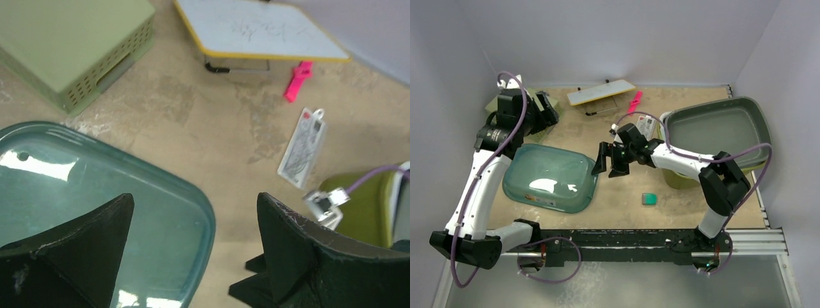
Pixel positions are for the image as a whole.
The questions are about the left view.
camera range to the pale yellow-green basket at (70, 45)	32.0 centimeters
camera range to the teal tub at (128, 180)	41.3 centimeters
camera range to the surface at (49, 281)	6.8 centimeters
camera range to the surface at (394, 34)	58.6 centimeters
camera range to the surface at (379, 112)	68.2 centimeters
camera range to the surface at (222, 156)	48.3 centimeters
